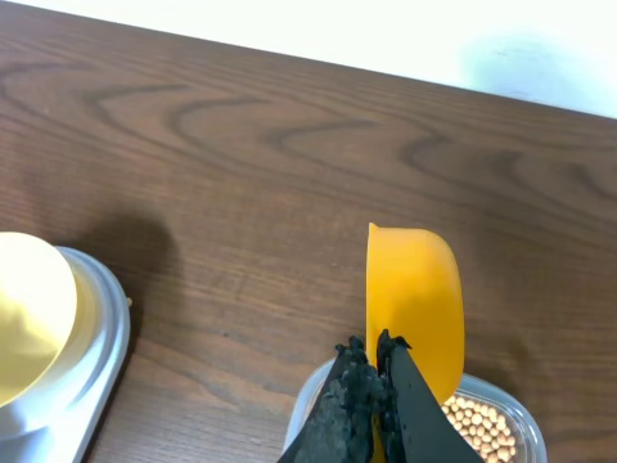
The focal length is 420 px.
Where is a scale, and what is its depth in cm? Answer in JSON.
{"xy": [43, 432], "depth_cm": 30.2}
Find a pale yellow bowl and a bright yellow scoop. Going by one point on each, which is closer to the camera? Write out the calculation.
Pale yellow bowl: at (13, 282), depth ≈ 31.4 cm
Bright yellow scoop: at (413, 282), depth ≈ 11.2 cm
Compare the depths: 11.2 < 31.4
Closer to the camera: bright yellow scoop
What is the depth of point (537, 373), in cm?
34.3
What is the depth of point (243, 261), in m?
0.37
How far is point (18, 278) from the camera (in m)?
0.31
